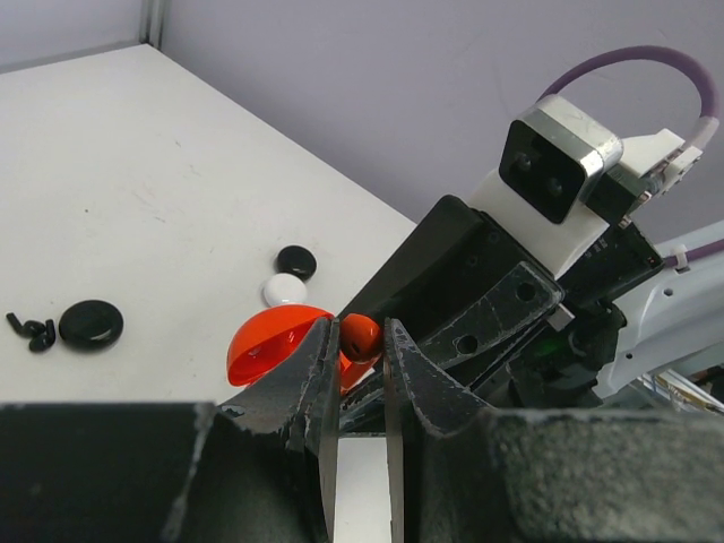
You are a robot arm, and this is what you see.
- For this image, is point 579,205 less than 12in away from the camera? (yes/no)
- yes
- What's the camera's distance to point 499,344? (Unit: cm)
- 19.3cm
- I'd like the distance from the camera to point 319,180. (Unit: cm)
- 68.3cm
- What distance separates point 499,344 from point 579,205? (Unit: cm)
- 7.0cm
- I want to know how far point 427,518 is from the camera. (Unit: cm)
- 6.6cm
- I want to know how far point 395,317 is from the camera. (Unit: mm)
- 202mm
